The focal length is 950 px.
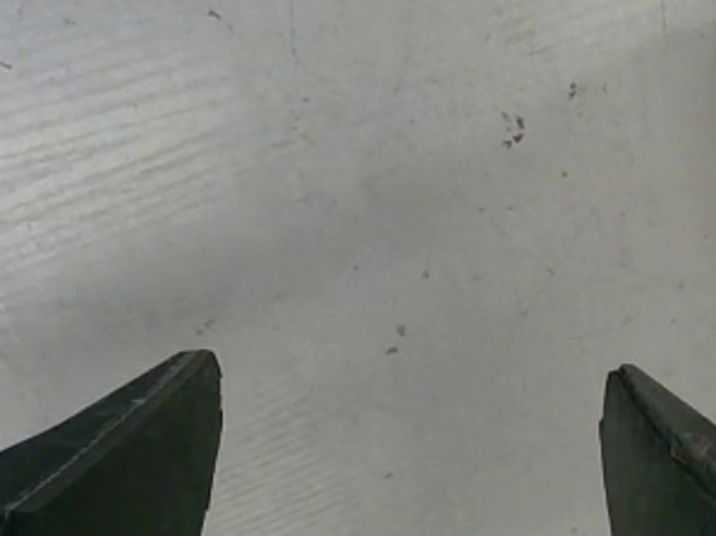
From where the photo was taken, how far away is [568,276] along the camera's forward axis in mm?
315

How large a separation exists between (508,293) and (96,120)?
138 mm

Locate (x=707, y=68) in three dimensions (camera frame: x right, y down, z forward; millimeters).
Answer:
(125, -71, 326)

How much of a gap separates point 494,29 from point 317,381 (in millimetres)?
127

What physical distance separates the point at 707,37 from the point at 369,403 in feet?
0.577

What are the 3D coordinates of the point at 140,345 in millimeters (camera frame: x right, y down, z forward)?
(-63, 23, 281)

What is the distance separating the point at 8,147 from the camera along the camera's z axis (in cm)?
27.0

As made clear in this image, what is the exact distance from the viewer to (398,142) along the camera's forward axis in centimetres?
29.9

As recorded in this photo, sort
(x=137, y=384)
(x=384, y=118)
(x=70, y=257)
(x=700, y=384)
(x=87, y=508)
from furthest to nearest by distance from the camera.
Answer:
1. (x=700, y=384)
2. (x=384, y=118)
3. (x=70, y=257)
4. (x=137, y=384)
5. (x=87, y=508)

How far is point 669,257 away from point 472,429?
9.3 centimetres

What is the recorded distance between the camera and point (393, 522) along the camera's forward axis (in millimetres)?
302

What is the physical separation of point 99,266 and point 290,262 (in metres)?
0.056

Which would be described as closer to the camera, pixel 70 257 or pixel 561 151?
pixel 70 257

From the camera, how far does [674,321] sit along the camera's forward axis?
326 mm

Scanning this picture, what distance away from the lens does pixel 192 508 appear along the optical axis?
0.454 ft

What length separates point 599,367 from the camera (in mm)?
319

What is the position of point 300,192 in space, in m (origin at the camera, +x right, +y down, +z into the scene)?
(-0.017, -0.023, 0.291)

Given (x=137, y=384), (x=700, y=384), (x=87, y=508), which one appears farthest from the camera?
(x=700, y=384)

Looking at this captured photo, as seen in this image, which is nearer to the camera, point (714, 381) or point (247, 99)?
point (247, 99)

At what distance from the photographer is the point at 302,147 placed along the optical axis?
29.1 cm

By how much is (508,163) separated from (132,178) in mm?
119

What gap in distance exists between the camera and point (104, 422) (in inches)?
4.49

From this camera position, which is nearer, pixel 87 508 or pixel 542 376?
pixel 87 508
